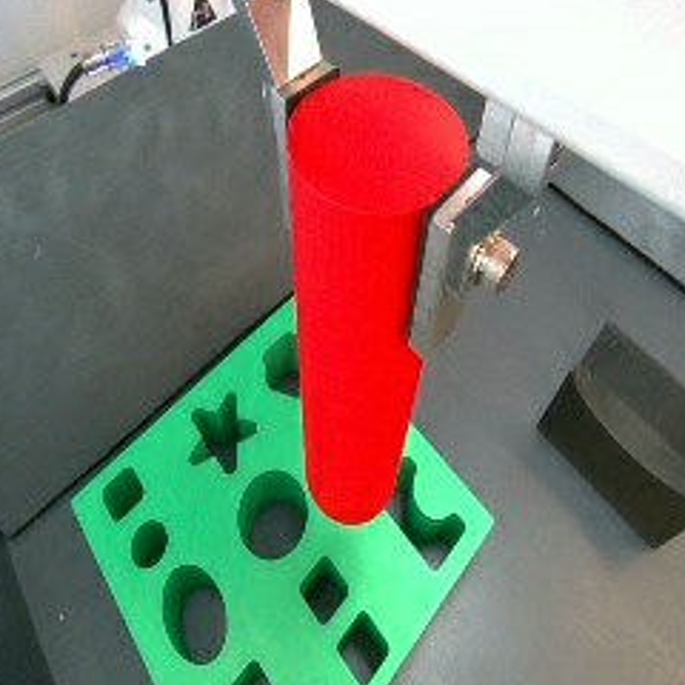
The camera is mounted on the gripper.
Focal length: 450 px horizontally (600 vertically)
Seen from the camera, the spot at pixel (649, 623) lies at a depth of 34.9 cm.
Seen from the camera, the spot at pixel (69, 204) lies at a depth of 36.9 cm.
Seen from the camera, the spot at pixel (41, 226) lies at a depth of 36.0 cm.
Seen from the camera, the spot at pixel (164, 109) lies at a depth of 40.3 cm.
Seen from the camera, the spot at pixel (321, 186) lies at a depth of 11.5 cm.
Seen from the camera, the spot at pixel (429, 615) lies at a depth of 30.3 cm.
